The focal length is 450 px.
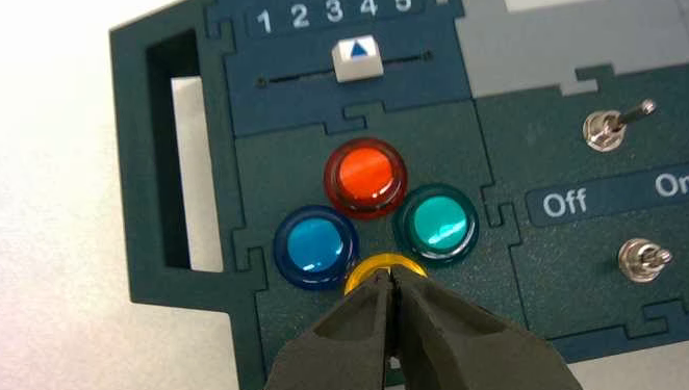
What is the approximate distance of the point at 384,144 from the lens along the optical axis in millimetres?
177

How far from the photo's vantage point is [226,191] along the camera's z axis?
17.9 centimetres

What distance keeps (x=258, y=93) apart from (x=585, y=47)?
139 mm

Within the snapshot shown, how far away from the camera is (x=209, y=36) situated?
0.19 m

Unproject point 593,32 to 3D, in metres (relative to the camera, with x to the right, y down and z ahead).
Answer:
(0.107, -0.070, 0.191)

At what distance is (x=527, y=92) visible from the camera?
0.19 m

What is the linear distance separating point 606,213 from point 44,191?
297mm

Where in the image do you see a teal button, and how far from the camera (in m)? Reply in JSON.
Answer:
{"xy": [436, 223], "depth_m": 0.166}

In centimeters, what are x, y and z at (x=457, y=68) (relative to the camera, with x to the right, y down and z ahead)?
(4.7, -5.3, 18.8)

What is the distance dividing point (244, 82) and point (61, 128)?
6.20 inches

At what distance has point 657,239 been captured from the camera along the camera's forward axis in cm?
17.1

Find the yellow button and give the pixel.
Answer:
[384, 264]

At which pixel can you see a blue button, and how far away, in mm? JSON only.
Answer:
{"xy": [313, 244], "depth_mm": 166}

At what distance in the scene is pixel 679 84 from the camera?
0.607 ft

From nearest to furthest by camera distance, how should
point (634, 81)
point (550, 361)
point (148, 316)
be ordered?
1. point (550, 361)
2. point (634, 81)
3. point (148, 316)

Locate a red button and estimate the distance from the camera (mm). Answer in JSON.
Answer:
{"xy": [365, 175], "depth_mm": 171}

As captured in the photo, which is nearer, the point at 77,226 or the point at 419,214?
the point at 419,214

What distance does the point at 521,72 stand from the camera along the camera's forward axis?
0.19 metres

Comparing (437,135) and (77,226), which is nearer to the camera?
(437,135)

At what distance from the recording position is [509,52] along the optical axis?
0.623 ft

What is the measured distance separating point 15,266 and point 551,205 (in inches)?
11.25
